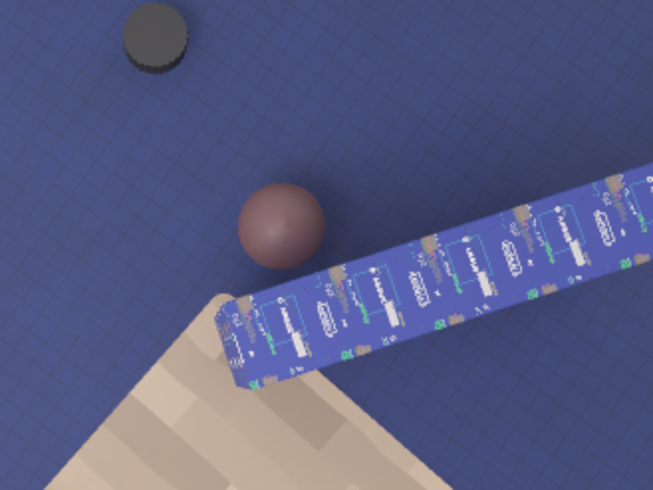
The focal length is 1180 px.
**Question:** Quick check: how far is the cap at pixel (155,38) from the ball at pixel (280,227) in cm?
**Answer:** Roughly 18.6 centimetres

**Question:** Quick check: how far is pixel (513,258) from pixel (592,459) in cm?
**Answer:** Roughly 27.5 centimetres

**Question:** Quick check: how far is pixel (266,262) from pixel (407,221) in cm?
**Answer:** Roughly 12.9 centimetres

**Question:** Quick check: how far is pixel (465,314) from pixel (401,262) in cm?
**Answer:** Roughly 5.0 centimetres

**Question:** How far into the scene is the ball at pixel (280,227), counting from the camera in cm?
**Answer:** Roughly 88.0 centimetres

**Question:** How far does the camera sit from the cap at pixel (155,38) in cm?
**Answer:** Roughly 92.6 centimetres

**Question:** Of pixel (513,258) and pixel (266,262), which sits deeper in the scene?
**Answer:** Pixel (266,262)

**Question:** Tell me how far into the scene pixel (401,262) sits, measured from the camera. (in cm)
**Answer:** Roughly 74.3 centimetres

